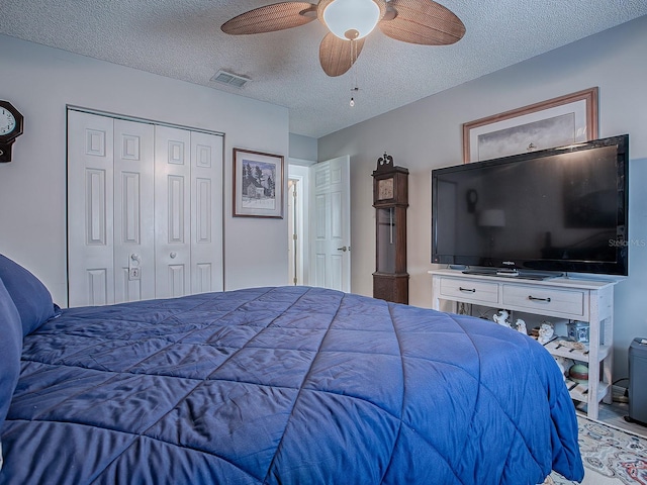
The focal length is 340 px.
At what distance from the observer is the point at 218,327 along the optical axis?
125 centimetres

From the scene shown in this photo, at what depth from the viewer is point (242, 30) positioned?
1.86 meters

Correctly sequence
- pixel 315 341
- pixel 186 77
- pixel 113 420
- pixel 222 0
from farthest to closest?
pixel 186 77 > pixel 222 0 > pixel 315 341 > pixel 113 420

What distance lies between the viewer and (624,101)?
2.26m

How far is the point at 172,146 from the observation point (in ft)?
10.3

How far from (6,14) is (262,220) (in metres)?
2.35

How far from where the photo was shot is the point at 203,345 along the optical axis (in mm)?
1056

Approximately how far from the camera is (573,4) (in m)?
2.08

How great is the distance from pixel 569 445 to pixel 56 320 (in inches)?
75.4

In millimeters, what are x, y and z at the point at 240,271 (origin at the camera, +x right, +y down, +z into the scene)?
(-847, 293, 3484)

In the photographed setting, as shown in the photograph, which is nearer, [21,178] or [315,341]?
[315,341]

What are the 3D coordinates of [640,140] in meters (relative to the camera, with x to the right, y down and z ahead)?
(2.02, -0.65, 2.19)

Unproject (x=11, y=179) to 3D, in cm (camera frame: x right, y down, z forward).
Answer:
(-221, -45, 243)

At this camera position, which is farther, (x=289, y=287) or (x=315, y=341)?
(x=289, y=287)

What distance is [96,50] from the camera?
2609mm

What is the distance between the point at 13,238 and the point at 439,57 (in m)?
3.42

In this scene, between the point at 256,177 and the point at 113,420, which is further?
the point at 256,177

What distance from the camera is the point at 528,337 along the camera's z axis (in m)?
1.21

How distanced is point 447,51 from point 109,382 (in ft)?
9.56

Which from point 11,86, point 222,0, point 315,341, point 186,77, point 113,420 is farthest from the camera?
point 186,77

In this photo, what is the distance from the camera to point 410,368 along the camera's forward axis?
2.82ft

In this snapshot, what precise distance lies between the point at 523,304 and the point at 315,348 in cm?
198

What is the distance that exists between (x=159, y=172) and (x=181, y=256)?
0.78 metres
